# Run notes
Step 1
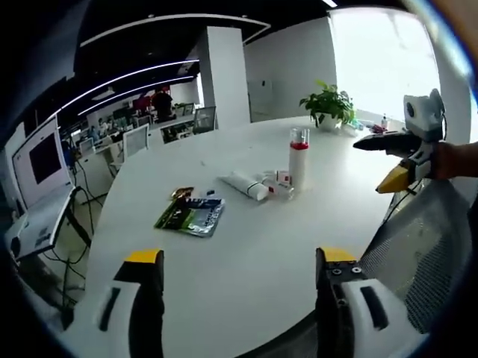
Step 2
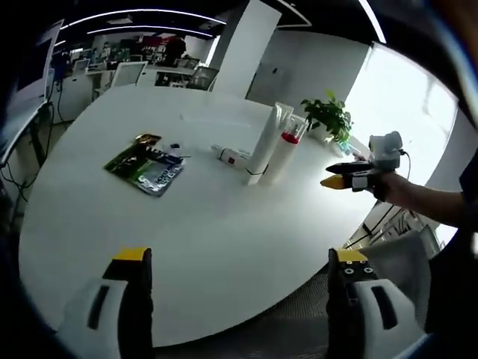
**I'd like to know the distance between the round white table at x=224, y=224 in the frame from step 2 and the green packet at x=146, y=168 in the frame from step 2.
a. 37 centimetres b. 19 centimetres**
b

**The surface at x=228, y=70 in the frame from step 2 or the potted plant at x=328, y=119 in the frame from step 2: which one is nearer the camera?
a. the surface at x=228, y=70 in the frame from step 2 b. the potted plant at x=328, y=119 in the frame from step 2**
b

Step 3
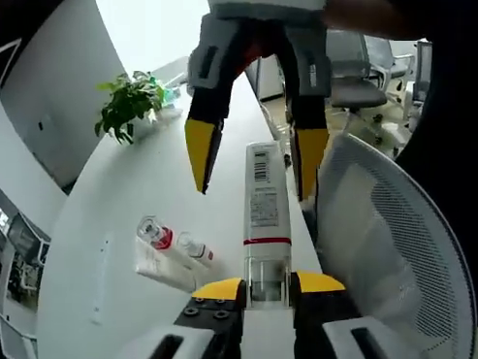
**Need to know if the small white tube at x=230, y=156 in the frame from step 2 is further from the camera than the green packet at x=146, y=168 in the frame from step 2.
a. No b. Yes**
b

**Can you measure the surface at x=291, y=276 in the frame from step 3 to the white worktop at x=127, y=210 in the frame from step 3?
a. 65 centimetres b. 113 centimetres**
a

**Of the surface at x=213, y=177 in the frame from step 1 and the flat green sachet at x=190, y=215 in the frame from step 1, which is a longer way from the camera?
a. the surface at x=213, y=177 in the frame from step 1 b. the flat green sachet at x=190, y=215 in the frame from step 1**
a

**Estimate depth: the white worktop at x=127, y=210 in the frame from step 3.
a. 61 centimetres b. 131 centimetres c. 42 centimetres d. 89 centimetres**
a

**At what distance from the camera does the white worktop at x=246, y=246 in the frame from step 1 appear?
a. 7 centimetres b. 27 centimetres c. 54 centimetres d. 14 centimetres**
b

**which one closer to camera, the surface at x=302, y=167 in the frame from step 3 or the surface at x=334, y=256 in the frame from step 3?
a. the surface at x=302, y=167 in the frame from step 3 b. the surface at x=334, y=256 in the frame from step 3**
a

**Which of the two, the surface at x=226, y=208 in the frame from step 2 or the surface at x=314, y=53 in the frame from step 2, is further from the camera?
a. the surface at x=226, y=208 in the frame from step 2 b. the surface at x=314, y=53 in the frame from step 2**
b

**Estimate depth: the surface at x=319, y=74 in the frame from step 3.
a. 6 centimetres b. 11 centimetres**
b

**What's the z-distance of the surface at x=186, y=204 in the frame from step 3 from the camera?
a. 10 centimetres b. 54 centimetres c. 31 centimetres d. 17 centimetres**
b

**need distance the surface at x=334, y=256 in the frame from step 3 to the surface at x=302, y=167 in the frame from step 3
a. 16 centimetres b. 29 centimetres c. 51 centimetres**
b

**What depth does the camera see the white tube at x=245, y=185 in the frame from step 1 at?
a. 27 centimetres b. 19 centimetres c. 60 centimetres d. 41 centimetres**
d

